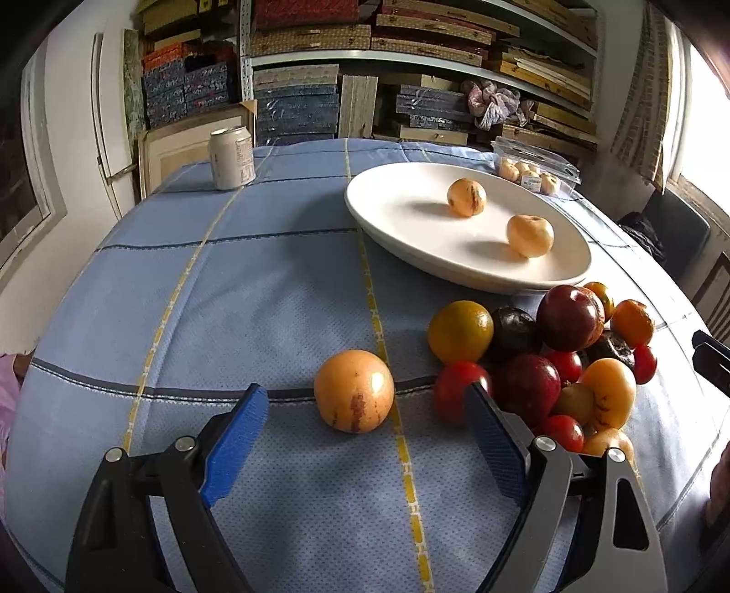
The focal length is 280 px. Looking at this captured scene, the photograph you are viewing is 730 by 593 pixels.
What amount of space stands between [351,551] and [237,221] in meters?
0.30

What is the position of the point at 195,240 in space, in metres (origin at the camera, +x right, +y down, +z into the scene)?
(-0.176, -0.072, 0.244)

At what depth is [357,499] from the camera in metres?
0.11

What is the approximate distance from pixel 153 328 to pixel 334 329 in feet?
0.46

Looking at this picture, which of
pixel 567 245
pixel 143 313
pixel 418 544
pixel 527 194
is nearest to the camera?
pixel 418 544

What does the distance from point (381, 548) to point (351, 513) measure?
0.073 ft

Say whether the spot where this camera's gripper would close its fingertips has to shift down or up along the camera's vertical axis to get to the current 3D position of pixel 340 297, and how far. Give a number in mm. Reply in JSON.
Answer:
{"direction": "up", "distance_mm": 44}

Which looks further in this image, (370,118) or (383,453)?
(370,118)

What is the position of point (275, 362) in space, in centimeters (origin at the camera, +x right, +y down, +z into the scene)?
(-5.3, 3.0, 15.6)

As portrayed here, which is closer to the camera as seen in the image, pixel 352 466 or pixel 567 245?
pixel 352 466

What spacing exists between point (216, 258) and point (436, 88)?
4.510ft

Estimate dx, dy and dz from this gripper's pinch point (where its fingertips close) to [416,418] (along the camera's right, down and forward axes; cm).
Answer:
(2.6, 2.1, 0.6)

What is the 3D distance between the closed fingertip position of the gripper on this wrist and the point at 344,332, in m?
0.05

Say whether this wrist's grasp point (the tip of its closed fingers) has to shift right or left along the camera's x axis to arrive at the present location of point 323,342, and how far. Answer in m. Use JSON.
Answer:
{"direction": "left", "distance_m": 0.026}

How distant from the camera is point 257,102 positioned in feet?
3.15

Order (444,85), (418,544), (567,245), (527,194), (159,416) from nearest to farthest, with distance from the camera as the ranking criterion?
(418,544) < (159,416) < (567,245) < (527,194) < (444,85)

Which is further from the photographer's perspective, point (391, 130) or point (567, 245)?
point (391, 130)

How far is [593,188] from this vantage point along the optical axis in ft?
3.80

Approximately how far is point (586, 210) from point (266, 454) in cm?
61.7

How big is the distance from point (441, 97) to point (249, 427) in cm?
145.8

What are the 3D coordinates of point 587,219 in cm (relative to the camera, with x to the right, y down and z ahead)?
(39.4, -16.2, 36.4)

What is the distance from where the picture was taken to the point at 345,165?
0.41m

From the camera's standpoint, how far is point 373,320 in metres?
0.18

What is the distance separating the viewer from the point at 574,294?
129 mm

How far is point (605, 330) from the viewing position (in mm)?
164

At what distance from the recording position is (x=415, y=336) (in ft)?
0.57

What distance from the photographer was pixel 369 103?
3.457 feet
